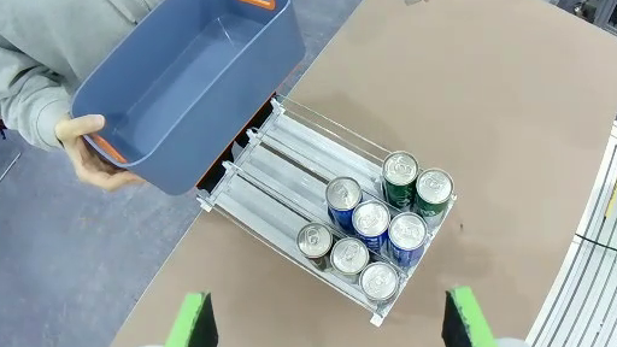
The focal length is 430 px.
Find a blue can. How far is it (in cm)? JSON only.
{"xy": [370, 215], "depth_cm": 57.8}
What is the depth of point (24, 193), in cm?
190.5
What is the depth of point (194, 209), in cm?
175.9
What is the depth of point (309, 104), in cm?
82.6
